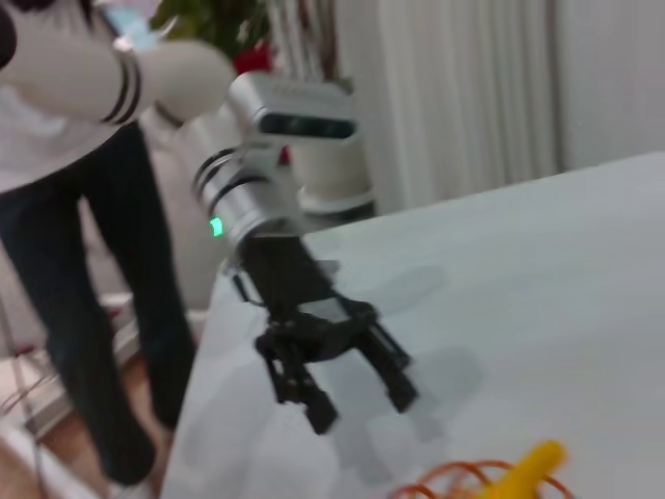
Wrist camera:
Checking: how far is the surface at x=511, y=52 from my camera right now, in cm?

I'd estimate 155.9cm.

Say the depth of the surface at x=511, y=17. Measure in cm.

Roughly 151.7cm.

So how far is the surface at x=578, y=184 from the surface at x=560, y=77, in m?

My estimate is 0.942m.

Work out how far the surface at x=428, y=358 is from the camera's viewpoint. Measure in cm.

About 50.8cm.

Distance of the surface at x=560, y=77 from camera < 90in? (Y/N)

Y

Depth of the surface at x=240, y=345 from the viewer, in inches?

Roughly 23.3in.

